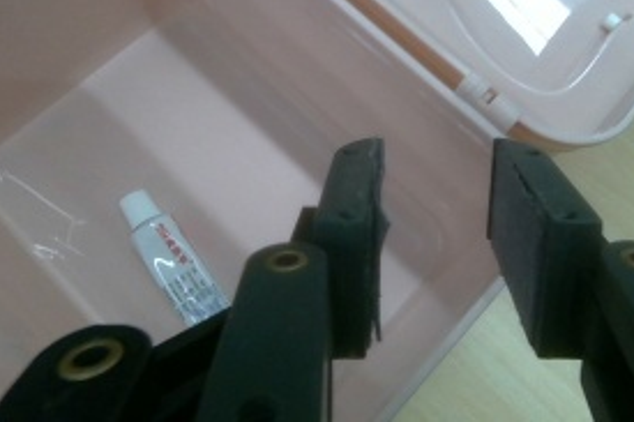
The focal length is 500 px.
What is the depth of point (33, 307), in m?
0.239
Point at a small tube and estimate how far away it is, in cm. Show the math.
Location: (174, 261)
Opposite edges: (150, 269), (188, 243)
Span in pixels = √((188 − 150)² + (269 − 243)²) = 46 px
Actual span ≈ 2.2 cm
Distance from the camera = focal length × actual span ÷ span in pixels = 500 × 2.2 ÷ 46 = 23.9 cm
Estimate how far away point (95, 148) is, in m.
0.262
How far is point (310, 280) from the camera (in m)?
0.064
